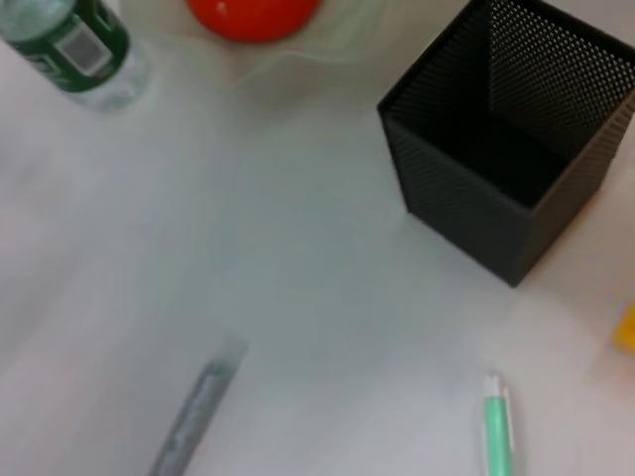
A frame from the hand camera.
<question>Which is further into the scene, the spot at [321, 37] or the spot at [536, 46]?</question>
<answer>the spot at [321, 37]</answer>
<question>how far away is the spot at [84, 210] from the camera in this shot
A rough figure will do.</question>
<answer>about 387 millimetres</answer>
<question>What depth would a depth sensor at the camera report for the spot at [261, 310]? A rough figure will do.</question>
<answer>about 333 millimetres</answer>
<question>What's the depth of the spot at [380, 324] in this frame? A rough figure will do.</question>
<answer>about 315 millimetres</answer>
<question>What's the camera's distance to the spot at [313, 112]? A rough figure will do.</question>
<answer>about 373 millimetres</answer>
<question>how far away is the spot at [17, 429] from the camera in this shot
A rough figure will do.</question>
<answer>about 342 millimetres</answer>
